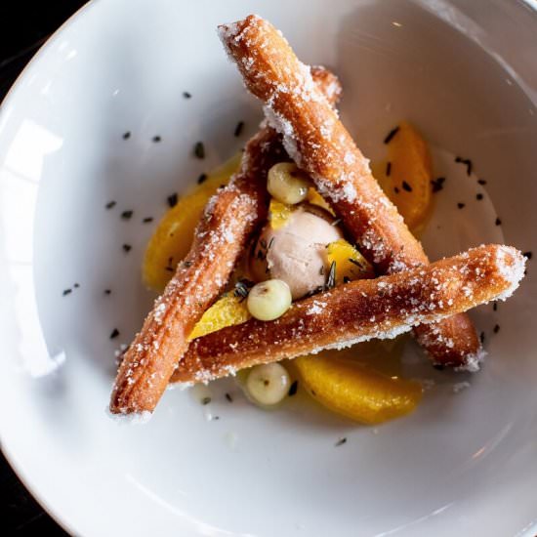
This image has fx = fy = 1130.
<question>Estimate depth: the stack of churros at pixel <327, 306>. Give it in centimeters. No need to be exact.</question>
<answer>38</answer>
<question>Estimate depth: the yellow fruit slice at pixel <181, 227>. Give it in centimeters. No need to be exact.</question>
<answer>42</answer>
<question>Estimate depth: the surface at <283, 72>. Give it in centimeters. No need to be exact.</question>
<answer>38</answer>
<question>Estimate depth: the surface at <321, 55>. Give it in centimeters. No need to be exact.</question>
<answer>41</answer>
